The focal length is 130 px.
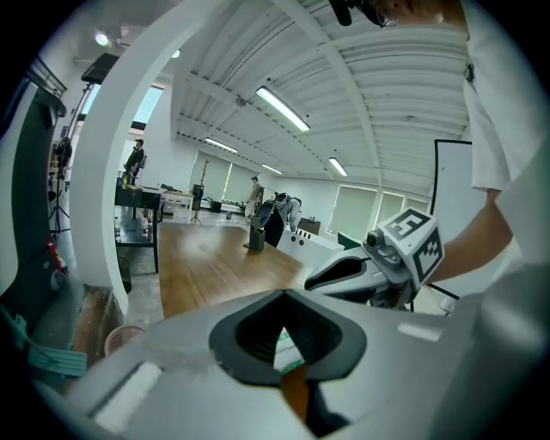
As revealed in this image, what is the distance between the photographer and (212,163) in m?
4.425

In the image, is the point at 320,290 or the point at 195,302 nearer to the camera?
the point at 320,290

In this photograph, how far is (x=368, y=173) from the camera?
345.4 cm

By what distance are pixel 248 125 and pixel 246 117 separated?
13.25 inches

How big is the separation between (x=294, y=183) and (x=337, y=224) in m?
2.286

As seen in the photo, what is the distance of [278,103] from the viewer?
1577 millimetres

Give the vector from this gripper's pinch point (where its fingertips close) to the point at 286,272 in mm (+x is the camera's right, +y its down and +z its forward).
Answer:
(28, 157, 410)

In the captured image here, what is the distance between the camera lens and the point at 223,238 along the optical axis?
0.710m

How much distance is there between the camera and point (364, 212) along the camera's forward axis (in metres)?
3.841

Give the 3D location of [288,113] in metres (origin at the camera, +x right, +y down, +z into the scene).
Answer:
(0.170, -1.805, 1.780)

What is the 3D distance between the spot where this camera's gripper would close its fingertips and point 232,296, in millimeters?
276

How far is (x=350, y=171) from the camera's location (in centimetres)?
382.5

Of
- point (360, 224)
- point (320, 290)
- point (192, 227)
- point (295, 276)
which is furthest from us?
point (360, 224)

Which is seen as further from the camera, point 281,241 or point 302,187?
point 302,187

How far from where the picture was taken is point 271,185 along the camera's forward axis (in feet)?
17.481

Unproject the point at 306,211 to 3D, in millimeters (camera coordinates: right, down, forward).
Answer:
(1077, -403, 4857)

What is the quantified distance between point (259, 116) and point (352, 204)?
12.557 feet

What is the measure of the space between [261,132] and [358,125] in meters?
2.484

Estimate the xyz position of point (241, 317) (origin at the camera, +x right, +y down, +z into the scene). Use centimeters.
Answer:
(-2.0, 5.3, 6.1)

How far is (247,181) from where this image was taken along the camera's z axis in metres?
5.110

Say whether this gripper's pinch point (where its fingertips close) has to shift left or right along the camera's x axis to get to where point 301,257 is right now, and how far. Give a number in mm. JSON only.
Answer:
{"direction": "right", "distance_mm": 417}

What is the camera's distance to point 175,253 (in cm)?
40.1

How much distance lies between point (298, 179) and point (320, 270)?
5.159m

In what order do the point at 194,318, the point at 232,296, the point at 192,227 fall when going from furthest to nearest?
the point at 192,227 > the point at 232,296 > the point at 194,318

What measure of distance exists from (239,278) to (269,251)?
12.90 inches

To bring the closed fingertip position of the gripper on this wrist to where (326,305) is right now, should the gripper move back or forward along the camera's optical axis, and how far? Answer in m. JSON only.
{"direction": "back", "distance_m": 0.037}

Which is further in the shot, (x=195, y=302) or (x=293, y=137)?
(x=293, y=137)
